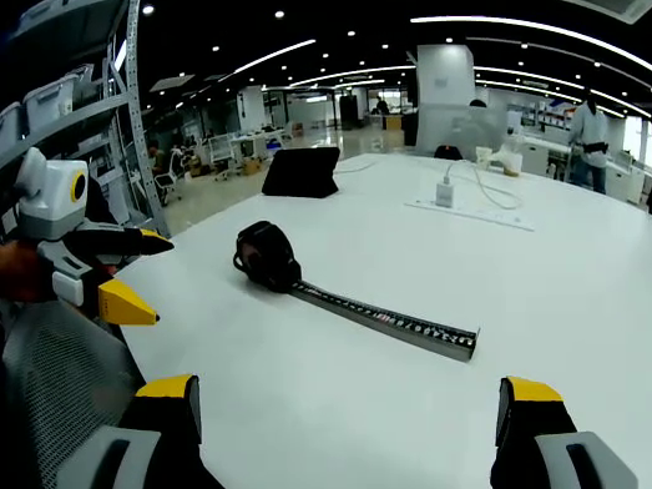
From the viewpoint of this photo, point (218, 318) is 0.313m away.
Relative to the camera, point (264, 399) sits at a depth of 0.206m.
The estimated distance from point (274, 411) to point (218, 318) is 0.158m.
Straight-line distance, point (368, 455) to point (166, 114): 6.924m.
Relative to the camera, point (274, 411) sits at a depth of 0.195m.
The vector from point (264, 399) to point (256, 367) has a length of 0.041m.
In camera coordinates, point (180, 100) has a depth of 4.915m.
